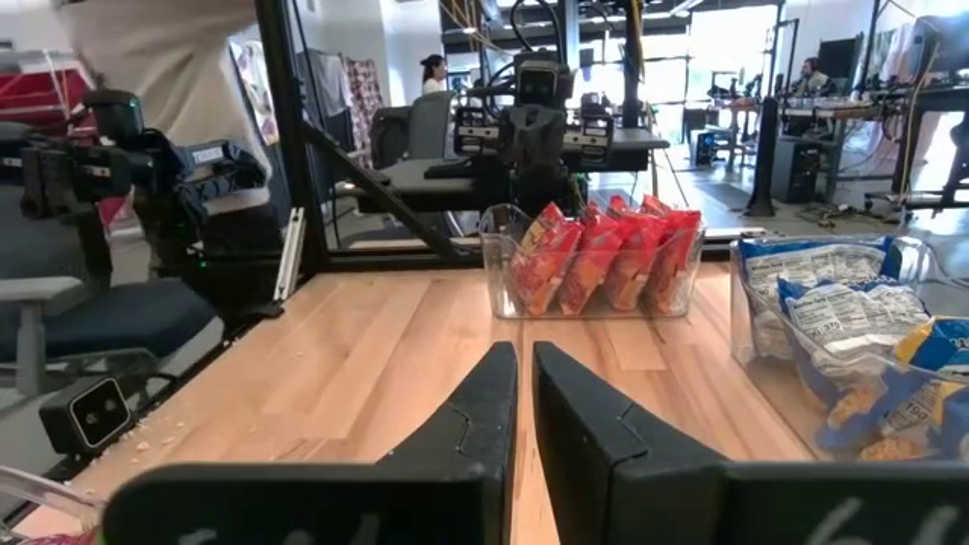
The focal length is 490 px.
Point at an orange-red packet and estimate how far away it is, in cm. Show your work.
Position in the image: (603, 235)
Edge pixels: (575, 314), (608, 215)
Apparent size = √((608 - 575)² + (314 - 215)²) = 104 px
True size ≈ 12.1 cm
Depth = focal length · true size / apparent size = 490 · 12.1 / 104 = 57.0 cm
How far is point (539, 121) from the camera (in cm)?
52.9
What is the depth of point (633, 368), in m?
0.47
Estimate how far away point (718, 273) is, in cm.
68.5
